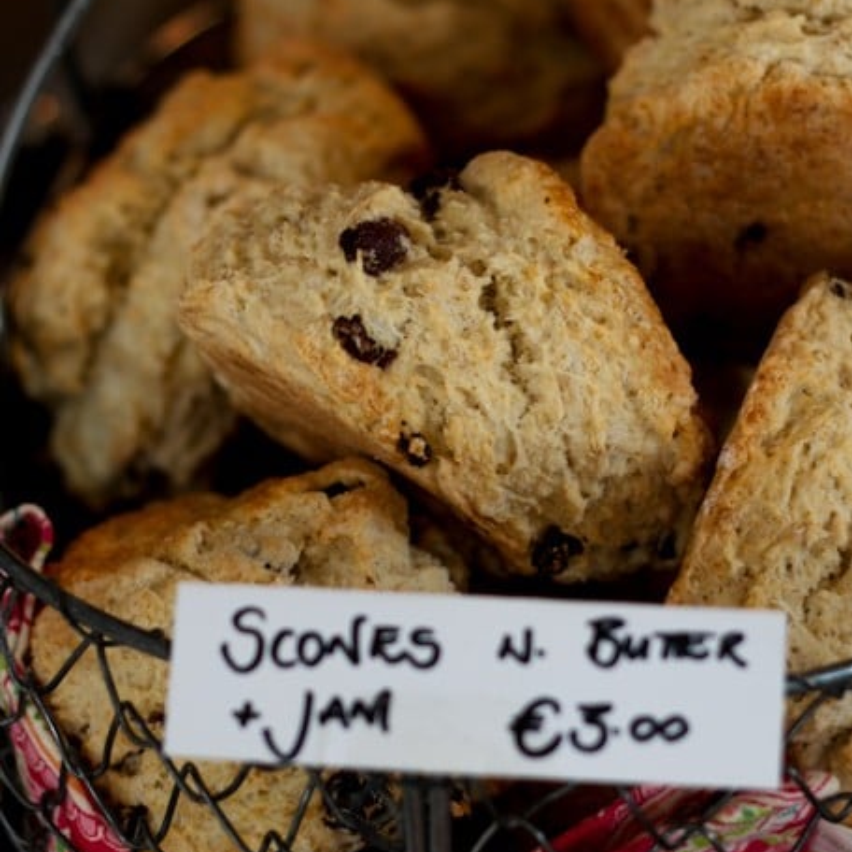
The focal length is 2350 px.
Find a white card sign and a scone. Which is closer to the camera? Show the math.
White card sign: pixel (475, 684), depth ≈ 28.3 cm
Scone: pixel (464, 355), depth ≈ 31.3 cm
Compare the depths: 28.3 < 31.3
Answer: white card sign
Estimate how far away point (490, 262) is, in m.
0.319
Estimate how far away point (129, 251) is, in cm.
39.6
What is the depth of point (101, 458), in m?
0.396
